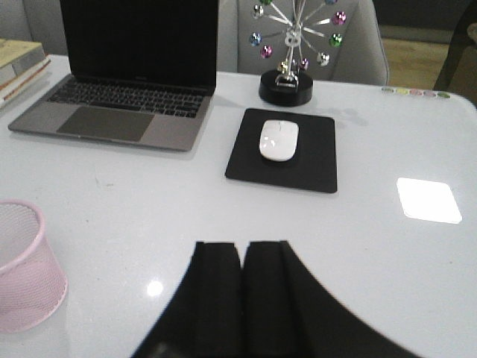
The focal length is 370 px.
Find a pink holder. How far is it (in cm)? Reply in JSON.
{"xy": [24, 267], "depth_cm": 26.7}
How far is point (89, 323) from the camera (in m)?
0.300
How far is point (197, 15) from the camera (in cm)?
59.3
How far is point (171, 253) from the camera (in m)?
0.356
